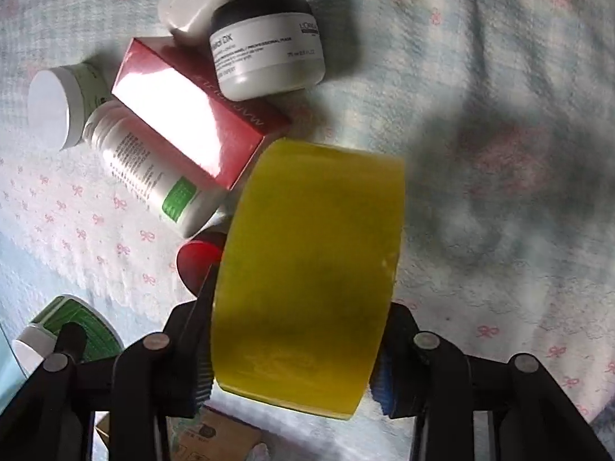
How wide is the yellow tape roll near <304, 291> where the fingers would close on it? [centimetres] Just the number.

4.2

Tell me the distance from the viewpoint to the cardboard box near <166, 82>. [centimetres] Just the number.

18.4

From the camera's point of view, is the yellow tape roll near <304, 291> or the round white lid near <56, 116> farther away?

round white lid

